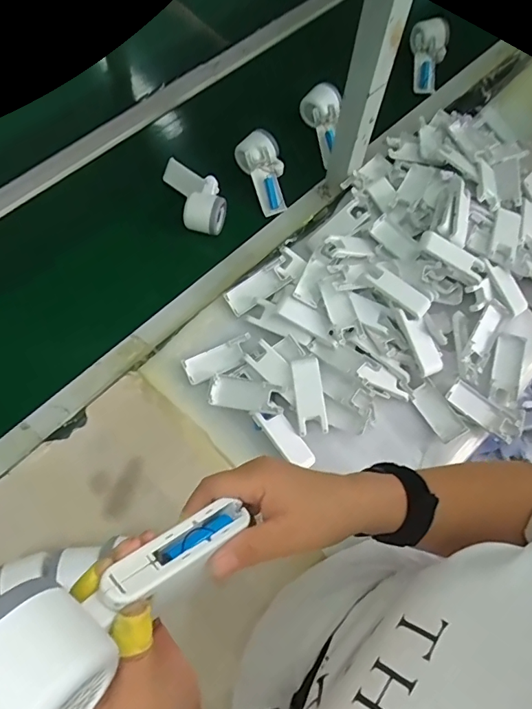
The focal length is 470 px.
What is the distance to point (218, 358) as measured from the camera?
661 mm

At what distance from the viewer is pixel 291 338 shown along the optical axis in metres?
0.652

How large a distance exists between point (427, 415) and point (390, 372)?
7.9 cm

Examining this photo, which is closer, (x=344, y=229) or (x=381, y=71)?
(x=381, y=71)

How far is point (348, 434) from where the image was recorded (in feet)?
2.069

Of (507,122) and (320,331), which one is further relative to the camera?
(507,122)

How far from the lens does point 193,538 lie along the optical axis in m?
0.291

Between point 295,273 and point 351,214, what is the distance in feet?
0.434

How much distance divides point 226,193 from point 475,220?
0.375m

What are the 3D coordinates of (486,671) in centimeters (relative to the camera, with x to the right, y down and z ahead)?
(10.2, 14.7, 21.9)

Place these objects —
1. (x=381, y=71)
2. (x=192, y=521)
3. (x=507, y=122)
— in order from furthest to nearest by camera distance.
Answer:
(x=507, y=122) > (x=381, y=71) > (x=192, y=521)

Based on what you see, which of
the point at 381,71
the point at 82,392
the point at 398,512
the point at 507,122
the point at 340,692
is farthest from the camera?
the point at 507,122

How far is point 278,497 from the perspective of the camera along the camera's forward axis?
0.317 metres

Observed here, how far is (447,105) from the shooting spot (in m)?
0.768

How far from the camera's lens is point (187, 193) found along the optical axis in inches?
28.43

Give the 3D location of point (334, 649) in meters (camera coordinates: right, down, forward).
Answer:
(0.050, 0.214, 0.342)

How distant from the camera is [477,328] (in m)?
0.684

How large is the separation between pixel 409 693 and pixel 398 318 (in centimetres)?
48.5

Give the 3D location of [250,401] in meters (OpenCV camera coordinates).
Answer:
(-0.020, 0.062, 0.621)

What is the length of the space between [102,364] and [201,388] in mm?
146

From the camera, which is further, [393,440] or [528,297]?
[528,297]

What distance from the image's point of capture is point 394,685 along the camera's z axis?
23.8 centimetres

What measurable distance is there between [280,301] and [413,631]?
479 mm
